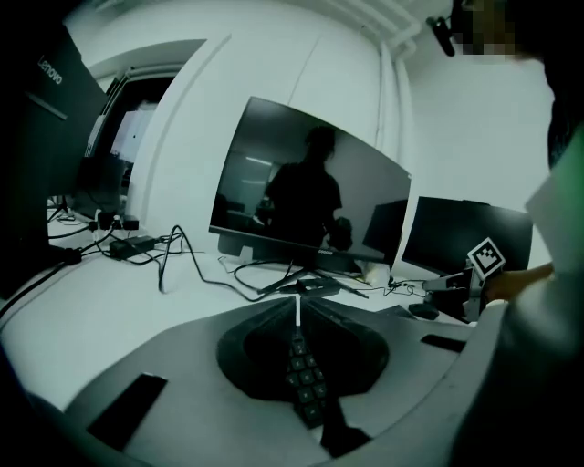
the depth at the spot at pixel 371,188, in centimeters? 38.7 cm, roughly.
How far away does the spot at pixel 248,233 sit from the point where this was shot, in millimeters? Somewhere near 320 mm.
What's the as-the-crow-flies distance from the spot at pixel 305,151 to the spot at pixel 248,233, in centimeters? They're about 25.1 cm apart.
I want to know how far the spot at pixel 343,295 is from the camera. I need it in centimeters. I'd say 37.0 cm.
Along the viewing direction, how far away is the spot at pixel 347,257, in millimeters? Roughly 401 mm.
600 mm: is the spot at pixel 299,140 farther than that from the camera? Nope
